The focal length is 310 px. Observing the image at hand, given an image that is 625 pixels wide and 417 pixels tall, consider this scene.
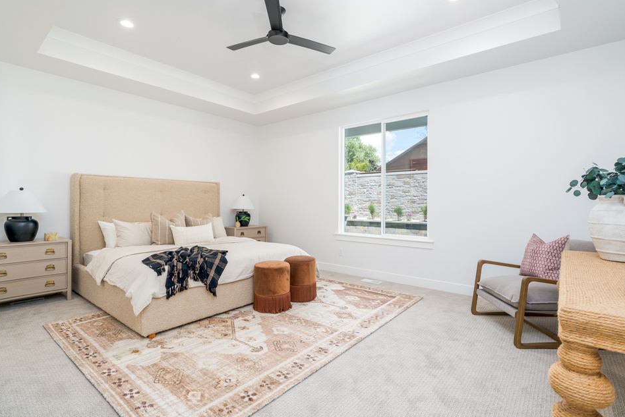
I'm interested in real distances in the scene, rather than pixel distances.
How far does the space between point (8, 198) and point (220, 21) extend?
2.84 meters

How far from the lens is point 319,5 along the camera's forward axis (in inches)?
113

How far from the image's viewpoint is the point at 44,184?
12.3ft

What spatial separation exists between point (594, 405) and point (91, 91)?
5232mm

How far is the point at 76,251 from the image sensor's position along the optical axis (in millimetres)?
3813

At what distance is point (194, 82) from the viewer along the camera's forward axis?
14.8 ft

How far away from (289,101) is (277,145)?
1155mm

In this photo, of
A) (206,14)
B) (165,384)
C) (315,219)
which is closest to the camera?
(165,384)

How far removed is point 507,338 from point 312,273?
1913 millimetres

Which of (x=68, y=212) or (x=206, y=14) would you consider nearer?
(x=206, y=14)

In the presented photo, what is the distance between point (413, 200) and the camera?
4.32m

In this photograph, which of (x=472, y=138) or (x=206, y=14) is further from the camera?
(x=472, y=138)

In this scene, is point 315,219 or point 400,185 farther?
point 315,219

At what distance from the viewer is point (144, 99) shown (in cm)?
456

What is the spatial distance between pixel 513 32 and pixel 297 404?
361 cm

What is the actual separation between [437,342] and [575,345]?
76.4 inches

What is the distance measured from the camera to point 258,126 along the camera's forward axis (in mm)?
6131

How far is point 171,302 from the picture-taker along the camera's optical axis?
105 inches

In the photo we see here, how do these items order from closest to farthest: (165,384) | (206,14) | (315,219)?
(165,384)
(206,14)
(315,219)

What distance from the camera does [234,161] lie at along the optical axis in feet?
18.9

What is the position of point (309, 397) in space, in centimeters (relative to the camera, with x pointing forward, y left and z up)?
(180, 2, -109)

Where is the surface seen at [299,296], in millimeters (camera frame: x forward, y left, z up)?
(3423, 137, -971)

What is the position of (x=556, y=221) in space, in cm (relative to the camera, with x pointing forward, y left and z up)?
(318, -253, -13)
